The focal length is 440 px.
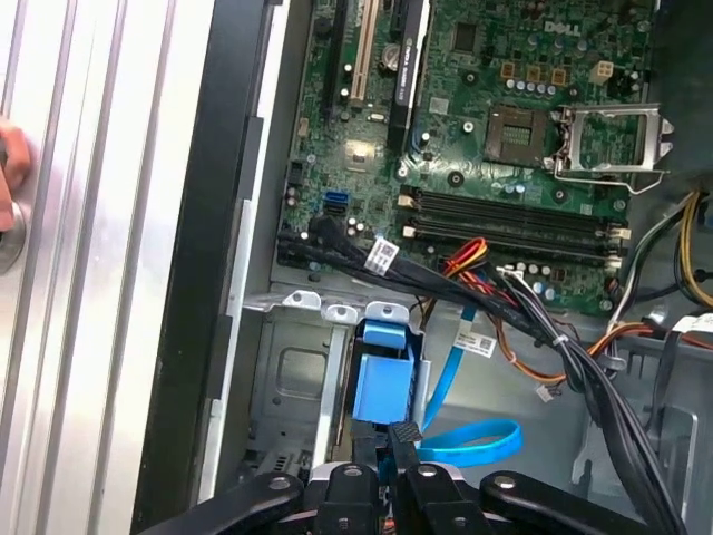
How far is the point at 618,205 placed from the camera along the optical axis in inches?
12.37

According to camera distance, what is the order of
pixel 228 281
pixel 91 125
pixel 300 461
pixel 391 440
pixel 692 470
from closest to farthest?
pixel 391 440 < pixel 228 281 < pixel 692 470 < pixel 300 461 < pixel 91 125

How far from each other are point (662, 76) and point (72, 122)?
0.443 meters

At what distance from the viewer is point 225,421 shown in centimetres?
16.9

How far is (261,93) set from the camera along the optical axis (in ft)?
0.557

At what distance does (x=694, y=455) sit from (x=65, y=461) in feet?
1.376

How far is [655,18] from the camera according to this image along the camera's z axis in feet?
1.051

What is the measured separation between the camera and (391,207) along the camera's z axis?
31.9cm

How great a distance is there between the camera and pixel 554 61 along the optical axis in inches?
12.60

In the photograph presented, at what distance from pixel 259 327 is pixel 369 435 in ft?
0.575

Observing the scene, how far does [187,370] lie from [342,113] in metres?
0.224

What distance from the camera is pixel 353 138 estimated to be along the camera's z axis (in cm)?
32.2

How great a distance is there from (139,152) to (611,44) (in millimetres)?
364

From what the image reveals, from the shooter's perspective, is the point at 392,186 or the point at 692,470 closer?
the point at 692,470

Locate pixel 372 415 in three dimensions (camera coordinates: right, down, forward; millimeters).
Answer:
(7, 57, 175)

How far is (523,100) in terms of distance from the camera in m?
0.320

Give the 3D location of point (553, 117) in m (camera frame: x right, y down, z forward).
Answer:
(0.144, -0.112, 0.317)

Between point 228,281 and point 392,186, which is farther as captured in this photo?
point 392,186

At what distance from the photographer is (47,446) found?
1.116ft

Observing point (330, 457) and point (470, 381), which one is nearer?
point (330, 457)

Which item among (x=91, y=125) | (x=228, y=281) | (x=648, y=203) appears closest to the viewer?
(x=228, y=281)

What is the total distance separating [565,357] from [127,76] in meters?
0.373

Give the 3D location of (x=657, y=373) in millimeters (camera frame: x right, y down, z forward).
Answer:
(168, 56, 242)
